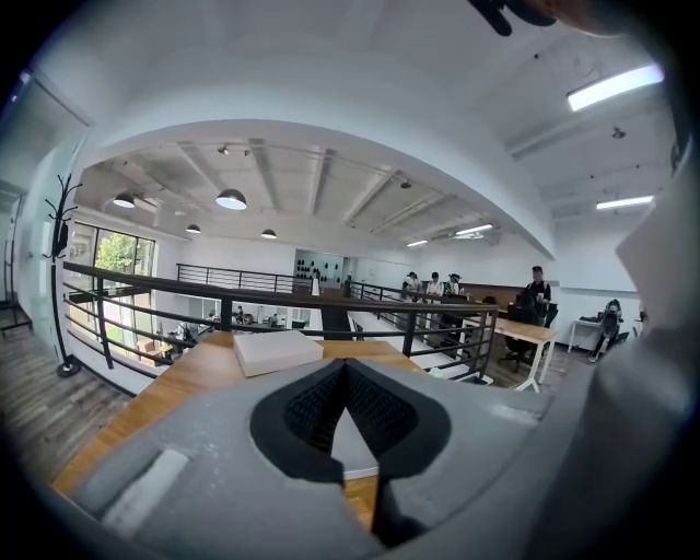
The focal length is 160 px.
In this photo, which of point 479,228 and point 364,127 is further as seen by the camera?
point 479,228

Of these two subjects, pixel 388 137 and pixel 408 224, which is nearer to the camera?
pixel 388 137

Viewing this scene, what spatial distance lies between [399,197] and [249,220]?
19.375 ft

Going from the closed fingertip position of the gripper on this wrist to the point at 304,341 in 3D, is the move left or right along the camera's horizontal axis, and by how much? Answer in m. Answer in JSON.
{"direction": "left", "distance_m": 0.217}

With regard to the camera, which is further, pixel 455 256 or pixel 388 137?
pixel 455 256

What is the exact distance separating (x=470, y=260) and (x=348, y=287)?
5.15 metres

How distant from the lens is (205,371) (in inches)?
17.46

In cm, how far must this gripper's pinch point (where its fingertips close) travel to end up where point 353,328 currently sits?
641.2

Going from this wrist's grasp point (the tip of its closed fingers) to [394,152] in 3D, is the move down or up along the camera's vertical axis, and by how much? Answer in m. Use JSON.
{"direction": "up", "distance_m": 1.086}

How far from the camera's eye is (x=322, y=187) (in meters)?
4.75

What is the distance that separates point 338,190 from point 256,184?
2604 millimetres

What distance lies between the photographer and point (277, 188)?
4846mm

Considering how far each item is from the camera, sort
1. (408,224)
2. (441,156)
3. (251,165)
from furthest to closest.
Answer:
(408,224), (251,165), (441,156)

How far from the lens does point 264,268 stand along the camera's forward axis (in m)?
6.63

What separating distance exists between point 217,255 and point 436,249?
31.155 feet

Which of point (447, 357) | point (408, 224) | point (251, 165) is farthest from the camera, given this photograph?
point (408, 224)

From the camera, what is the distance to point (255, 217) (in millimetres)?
6259

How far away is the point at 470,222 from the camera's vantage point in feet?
15.05

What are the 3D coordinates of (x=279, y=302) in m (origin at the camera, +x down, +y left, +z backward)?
(0.146, 0.433, -1.003)

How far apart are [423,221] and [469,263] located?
2.35 meters

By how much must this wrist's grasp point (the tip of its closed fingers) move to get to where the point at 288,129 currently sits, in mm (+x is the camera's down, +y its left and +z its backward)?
(-1184, 457, -849)

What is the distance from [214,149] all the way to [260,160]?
115.5 cm

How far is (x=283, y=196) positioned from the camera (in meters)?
5.37

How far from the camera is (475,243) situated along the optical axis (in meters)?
5.25

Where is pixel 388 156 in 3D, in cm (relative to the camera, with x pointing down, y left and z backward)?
(-103.7, -34.6, -119.8)

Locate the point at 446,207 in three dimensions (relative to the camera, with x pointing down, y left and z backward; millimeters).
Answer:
(-2182, -2983, -4359)

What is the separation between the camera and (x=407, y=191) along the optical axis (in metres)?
4.25
